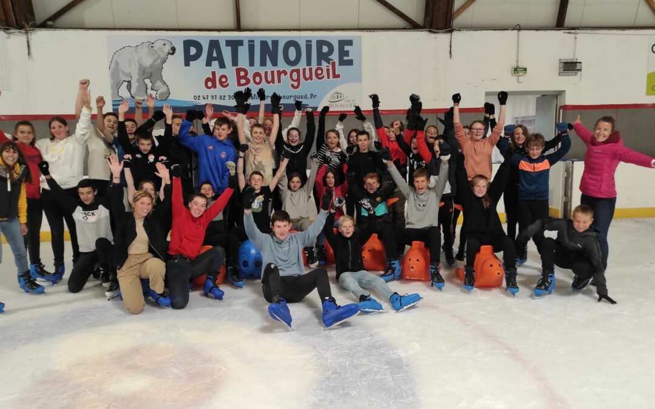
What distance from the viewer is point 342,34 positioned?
21.1 feet

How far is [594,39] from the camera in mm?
6766

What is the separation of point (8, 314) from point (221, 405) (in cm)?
212

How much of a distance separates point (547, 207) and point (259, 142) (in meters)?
2.51

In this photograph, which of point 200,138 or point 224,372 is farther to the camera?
point 200,138

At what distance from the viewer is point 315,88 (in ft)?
21.1

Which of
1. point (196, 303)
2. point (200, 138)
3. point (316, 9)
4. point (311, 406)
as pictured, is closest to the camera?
point (311, 406)

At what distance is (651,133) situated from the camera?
7023 mm

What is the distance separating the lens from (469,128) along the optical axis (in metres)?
4.70

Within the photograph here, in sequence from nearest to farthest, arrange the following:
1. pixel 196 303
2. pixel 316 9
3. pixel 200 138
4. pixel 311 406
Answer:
pixel 311 406 < pixel 196 303 < pixel 200 138 < pixel 316 9

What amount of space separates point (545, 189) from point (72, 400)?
3.60 m

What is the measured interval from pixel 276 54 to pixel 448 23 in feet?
7.74

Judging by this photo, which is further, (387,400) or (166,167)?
(166,167)

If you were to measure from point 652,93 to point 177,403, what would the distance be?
7581mm

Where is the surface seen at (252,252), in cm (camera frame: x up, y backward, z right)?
(-39, -391, -61)

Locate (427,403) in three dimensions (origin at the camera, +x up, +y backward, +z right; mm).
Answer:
(-891, -2150, 448)

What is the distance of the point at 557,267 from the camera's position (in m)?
4.27

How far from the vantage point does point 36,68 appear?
19.6 feet

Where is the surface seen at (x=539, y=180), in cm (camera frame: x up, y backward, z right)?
(19, -394, 173)

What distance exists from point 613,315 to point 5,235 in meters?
4.32

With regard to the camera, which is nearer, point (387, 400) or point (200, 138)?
point (387, 400)

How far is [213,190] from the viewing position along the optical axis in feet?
13.0

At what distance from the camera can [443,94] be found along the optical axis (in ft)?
21.8
